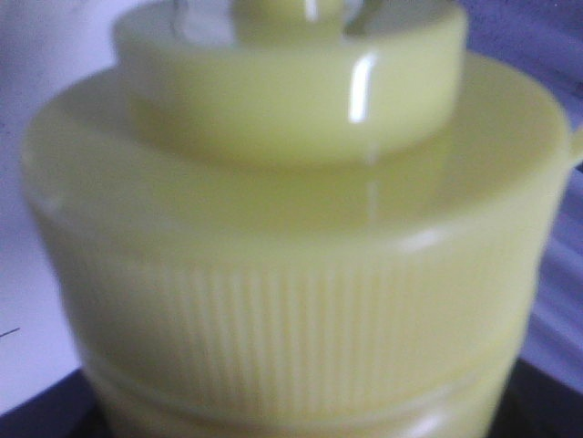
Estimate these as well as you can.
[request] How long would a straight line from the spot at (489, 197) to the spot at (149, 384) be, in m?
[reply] Somewhere around 0.125 m.
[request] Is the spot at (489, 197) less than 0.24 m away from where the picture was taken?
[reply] yes
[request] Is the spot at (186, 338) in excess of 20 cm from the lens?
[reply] no
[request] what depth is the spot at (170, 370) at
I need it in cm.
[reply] Around 8.3 cm.
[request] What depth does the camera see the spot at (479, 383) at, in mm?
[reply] It's 71 mm away.
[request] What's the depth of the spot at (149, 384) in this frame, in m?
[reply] The spot at (149, 384) sits about 0.071 m away.
